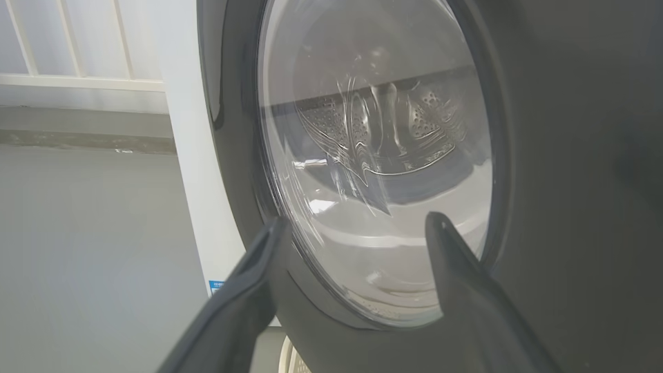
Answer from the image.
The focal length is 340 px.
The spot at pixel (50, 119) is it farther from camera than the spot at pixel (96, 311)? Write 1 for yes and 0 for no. 1
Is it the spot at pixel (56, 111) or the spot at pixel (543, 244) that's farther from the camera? The spot at pixel (56, 111).
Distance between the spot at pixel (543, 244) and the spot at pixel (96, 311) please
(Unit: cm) 78.9 cm.
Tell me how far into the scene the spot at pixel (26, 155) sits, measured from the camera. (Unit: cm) 119.0 cm.
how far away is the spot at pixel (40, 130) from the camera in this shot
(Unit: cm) 117.0 cm.
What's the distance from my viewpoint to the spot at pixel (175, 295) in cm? 72.2 cm.
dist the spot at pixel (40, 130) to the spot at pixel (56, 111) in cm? 15.8 cm.
